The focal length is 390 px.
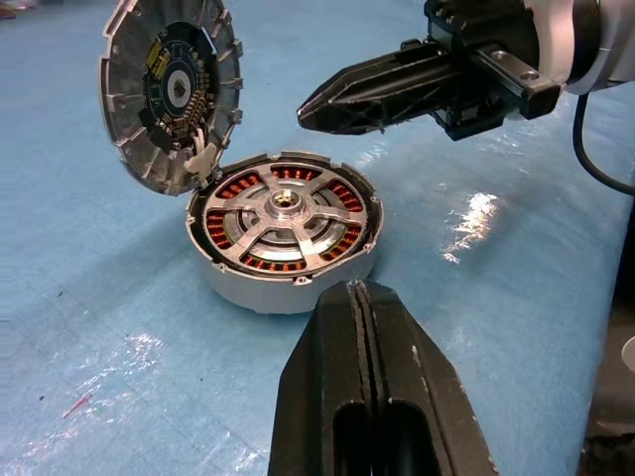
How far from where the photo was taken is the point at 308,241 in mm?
194

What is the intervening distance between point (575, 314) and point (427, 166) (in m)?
0.14

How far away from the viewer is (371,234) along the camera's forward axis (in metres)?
0.20

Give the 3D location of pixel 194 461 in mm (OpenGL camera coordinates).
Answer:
(-52, -93, -163)

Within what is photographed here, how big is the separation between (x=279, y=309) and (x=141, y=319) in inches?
2.94

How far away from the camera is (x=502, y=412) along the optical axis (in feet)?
0.61

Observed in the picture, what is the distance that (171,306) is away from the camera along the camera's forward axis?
209mm

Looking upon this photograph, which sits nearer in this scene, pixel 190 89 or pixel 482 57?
pixel 482 57

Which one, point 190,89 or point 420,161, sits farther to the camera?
point 420,161

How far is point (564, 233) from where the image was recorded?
0.26 meters

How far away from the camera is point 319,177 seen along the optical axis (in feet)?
0.74

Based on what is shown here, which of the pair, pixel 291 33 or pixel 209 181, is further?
pixel 291 33

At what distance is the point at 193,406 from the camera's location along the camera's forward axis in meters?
0.18

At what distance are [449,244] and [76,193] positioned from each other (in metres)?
0.25

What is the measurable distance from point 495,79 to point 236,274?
13.6 centimetres

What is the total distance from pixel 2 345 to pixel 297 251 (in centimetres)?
15.4

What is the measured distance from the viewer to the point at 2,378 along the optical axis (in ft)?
0.59

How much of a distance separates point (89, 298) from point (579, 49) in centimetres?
26.9

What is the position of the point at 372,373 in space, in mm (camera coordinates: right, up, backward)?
(9, -22, -66)

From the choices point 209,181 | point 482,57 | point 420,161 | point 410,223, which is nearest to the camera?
point 482,57

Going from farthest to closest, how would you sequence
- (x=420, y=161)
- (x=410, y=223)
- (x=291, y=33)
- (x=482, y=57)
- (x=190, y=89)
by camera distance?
(x=291, y=33) → (x=420, y=161) → (x=410, y=223) → (x=190, y=89) → (x=482, y=57)

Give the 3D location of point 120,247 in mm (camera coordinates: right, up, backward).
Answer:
(-119, -4, -234)

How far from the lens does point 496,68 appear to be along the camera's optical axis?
151mm
